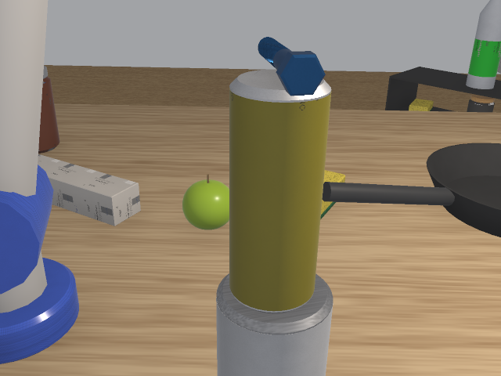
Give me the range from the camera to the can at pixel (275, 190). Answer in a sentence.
The depth at the can at pixel (275, 190) is 26.7 cm.
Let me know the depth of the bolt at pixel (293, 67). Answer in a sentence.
The bolt at pixel (293, 67) has a depth from the camera of 23.2 cm.
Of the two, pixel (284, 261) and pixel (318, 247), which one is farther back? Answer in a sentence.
Ranking pixel (284, 261) and pixel (318, 247) by depth, the farther comes out as pixel (318, 247).
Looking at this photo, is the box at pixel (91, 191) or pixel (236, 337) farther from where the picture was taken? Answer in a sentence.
Comparing the box at pixel (91, 191) with pixel (236, 337), the object at greater depth is the box at pixel (91, 191).
